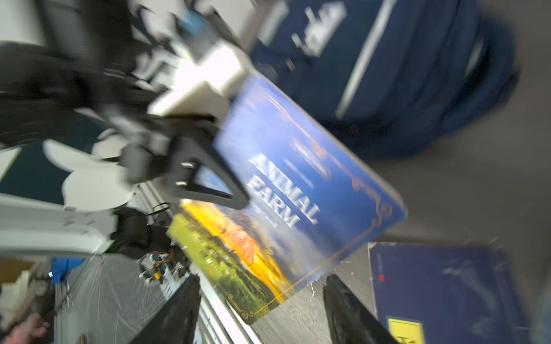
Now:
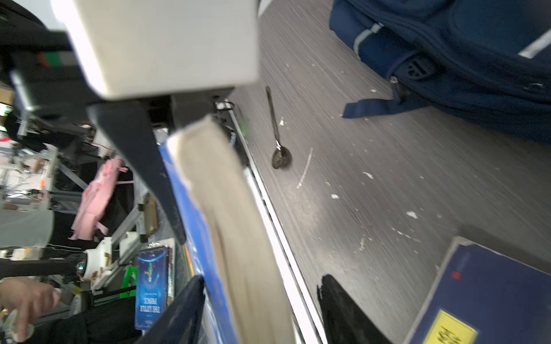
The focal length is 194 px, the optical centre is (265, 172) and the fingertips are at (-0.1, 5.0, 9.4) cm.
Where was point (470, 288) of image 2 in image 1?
[395, 284]
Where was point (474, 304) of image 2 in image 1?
[405, 297]
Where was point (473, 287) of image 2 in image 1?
[397, 281]
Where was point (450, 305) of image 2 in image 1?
[392, 309]
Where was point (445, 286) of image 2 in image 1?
[380, 293]
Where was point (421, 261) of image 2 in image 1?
[358, 279]
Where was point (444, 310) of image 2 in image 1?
[390, 317]
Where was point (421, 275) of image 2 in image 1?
[363, 292]
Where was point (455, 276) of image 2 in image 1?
[381, 279]
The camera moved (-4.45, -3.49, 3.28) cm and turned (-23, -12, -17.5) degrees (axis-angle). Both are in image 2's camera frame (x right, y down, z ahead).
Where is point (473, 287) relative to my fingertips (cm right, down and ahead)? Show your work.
Same point in image 1: (397, 281)
Lens distortion: small
Without the rotation = (397, 281) rotated by (23, 12, 17.5) degrees = (406, 241)
Disparity in x = 406 - 473 = -67 px
Pixels from centre = 406 - 265 = 141 px
Depth = (focal length * move right - pixels from centre * move ahead) / disparity = (194 * (-4.45) - 141 * 3.28) / (-67) = (-863.3 - 462.48) / (-67) = -1325.78 / (-67) = 19.8 cm
Right of the camera: about 21.5 cm
Down from the camera: about 11.0 cm
Offset = (right, down, depth) - fingertips = (21.5, 11.0, 19.8) - (-0.1, 5.0, 9.4) = (21.6, 6.0, 10.4) cm
If I closed now, would that point be between the fingertips? no
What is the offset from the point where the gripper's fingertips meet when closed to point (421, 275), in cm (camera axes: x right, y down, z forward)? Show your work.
Same point in image 1: (363, 292)
Lens distortion: small, but non-square pixels can throw off triangulation
Depth: about 24.6 cm
Right of the camera: about 20.1 cm
Down from the camera: about 12.2 cm
Offset = (right, down, depth) - fingertips = (20.1, 12.2, 24.6) - (-0.1, 5.0, 9.4) = (20.2, 7.2, 15.2) cm
If I closed now, would that point be between the fingertips? no
